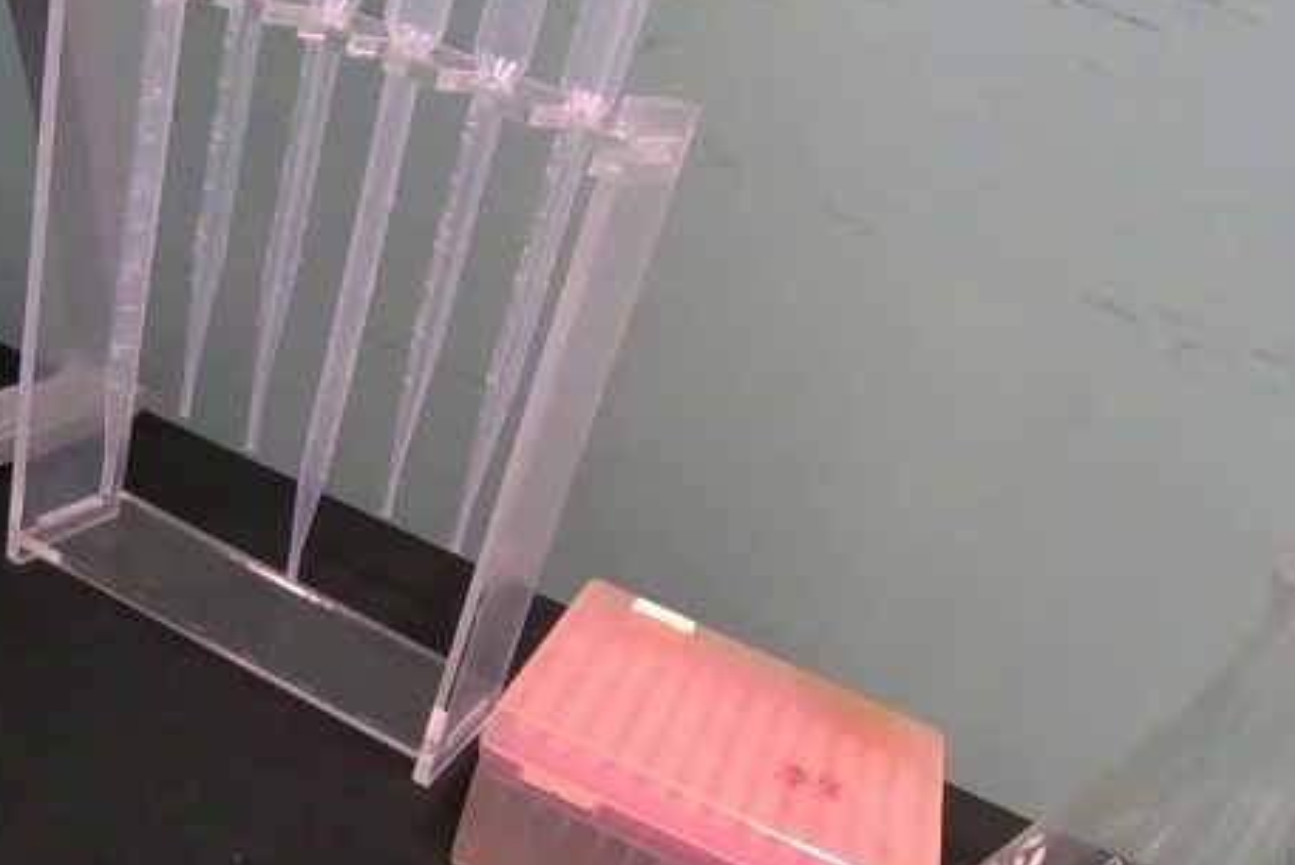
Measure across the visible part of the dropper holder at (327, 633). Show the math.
Real size ≈ 18.4 cm
Opposite edges: (169, 626), (376, 17)
Size in the image = sqrt((376 - 169)^2 + (626 - 17)^2) = 643 px
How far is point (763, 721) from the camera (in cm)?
30.0
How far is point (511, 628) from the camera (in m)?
0.32
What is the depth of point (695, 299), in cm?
65.3
